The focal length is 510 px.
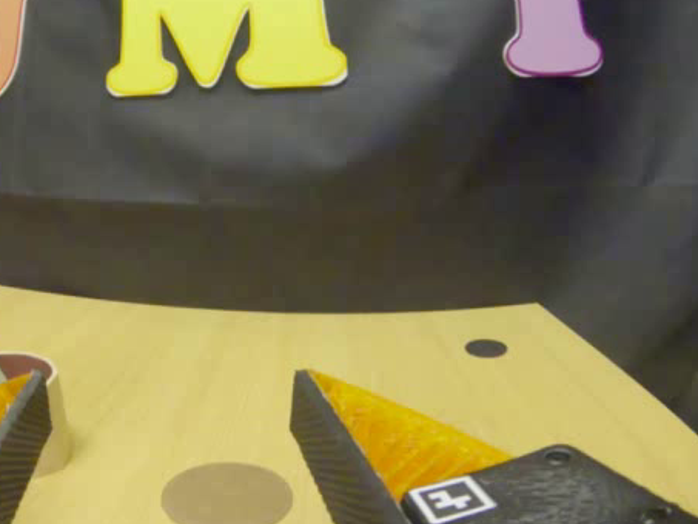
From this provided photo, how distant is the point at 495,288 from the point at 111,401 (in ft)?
1.828

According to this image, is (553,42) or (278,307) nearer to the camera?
(553,42)

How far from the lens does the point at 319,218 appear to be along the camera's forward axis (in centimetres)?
69.4

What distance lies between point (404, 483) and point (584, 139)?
66.0 cm

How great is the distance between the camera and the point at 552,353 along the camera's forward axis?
60.3 cm

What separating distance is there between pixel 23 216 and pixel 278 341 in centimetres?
48.3

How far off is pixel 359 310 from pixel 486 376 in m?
0.261

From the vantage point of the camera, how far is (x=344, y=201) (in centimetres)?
68.3

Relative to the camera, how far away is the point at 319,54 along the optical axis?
0.615 m

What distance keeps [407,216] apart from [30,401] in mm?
612

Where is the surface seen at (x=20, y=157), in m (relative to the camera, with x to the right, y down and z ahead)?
(-0.528, -0.179, 0.656)

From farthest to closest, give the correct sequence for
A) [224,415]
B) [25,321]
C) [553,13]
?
1. [25,321]
2. [553,13]
3. [224,415]

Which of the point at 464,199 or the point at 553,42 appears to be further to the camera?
the point at 464,199

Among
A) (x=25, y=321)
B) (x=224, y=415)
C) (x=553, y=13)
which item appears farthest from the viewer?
(x=25, y=321)

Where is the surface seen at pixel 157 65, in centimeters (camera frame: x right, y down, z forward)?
(-27.2, -32.7, 63.1)

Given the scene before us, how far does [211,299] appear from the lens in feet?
2.459

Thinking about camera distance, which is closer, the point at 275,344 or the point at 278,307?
the point at 275,344

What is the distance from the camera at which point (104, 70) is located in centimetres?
63.0

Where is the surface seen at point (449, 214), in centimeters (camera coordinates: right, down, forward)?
(14.3, -6.8, 69.0)

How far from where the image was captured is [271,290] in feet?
2.440

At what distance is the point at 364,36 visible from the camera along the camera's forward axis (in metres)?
0.604

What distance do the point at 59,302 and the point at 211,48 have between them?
0.526 meters

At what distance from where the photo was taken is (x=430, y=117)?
628mm
